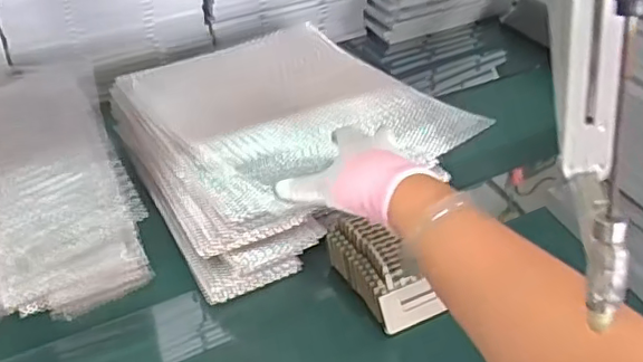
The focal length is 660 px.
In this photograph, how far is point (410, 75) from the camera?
3.892 feet

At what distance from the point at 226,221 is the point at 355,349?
221mm

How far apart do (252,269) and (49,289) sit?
208 mm

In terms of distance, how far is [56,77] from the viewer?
0.794 m

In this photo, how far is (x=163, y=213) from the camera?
754 mm

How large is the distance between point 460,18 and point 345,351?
619 mm

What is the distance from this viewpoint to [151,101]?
786 millimetres

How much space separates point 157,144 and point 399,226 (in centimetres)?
37.9

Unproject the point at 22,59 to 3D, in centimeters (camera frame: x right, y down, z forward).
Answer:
(-39.8, -16.1, 87.6)

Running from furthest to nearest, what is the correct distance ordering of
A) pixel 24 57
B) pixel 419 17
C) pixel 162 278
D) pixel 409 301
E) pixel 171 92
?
pixel 419 17 → pixel 24 57 → pixel 171 92 → pixel 162 278 → pixel 409 301

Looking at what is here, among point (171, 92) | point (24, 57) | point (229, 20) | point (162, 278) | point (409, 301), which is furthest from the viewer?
point (229, 20)

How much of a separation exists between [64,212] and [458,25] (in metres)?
0.763

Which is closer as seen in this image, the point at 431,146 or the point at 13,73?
the point at 431,146

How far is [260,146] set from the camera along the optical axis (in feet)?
2.317

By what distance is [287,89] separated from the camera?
0.832 meters

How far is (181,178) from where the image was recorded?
709mm

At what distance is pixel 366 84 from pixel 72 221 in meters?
0.412

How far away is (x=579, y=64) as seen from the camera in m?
0.274

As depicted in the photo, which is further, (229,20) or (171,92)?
(229,20)

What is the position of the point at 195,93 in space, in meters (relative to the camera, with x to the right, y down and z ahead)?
(-0.154, -0.108, 0.807)

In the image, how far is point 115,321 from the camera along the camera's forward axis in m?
0.704

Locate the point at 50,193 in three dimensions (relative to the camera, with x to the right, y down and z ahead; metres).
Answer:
(-0.239, 0.011, 0.582)

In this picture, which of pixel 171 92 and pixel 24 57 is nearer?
pixel 171 92
